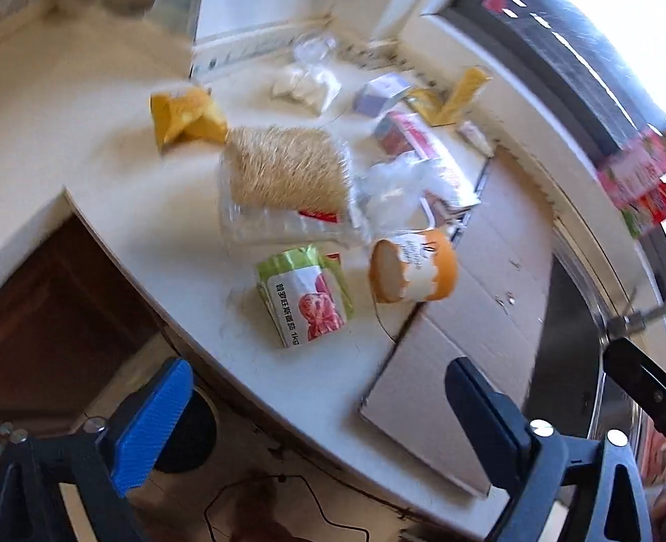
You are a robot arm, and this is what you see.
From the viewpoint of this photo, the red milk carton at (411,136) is 31.1 cm away.
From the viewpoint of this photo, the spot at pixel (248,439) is 80.7 cm away.
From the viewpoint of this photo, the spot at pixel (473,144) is 43.8 cm away.
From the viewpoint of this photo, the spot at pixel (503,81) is 40.9 cm away.
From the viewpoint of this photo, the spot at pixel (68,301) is 31.6 cm away.
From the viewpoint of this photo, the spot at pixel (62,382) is 41.5 cm away.
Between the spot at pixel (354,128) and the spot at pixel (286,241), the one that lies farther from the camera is the spot at pixel (354,128).
